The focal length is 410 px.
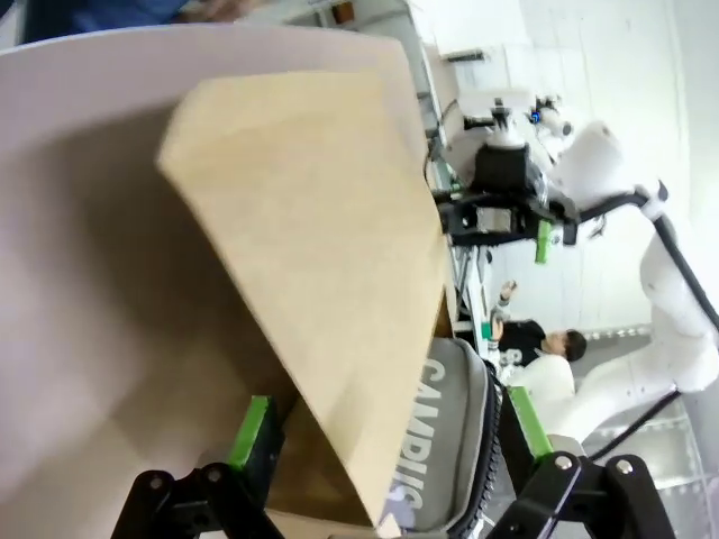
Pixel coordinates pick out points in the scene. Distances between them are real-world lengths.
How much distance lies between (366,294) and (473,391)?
0.170 metres

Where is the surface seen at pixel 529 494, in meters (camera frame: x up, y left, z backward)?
(-0.052, -0.040, -0.081)

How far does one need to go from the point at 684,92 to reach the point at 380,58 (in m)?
3.046

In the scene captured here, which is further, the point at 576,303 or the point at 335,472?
the point at 576,303

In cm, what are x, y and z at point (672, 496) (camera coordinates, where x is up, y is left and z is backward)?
(-166.2, -234.5, -205.5)

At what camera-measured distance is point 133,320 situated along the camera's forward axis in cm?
16.0

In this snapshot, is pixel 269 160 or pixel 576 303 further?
pixel 576 303

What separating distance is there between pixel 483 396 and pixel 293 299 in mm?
223

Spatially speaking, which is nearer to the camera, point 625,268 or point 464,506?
point 464,506

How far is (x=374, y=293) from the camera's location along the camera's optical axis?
20.0cm

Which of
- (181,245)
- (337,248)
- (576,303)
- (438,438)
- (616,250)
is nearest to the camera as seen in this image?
(337,248)

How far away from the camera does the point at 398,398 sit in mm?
207

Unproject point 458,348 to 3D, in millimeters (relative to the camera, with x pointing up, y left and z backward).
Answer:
(-66, -89, -356)

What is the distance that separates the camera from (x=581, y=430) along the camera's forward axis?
0.666 m

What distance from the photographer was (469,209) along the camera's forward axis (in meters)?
0.373

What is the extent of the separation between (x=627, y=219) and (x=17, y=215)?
361.1cm

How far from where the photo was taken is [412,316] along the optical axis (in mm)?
252

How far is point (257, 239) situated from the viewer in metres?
0.121

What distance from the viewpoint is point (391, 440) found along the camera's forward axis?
19.2 centimetres

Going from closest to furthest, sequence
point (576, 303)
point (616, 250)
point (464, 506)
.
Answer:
point (464, 506) < point (616, 250) < point (576, 303)

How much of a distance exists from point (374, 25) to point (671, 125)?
7.674 ft

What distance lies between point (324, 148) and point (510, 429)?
0.455ft

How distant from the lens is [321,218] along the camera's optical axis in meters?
0.162
